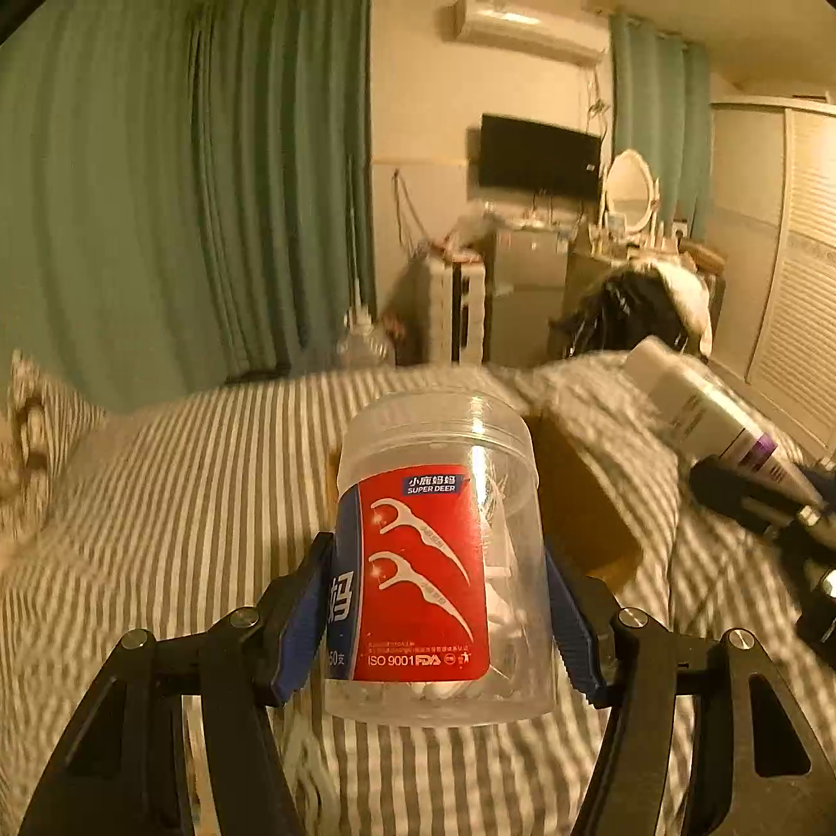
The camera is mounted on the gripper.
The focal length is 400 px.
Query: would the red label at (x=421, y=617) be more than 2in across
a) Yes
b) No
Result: b) No
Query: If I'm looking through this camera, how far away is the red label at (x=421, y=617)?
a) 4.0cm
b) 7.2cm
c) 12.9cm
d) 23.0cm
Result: b) 7.2cm
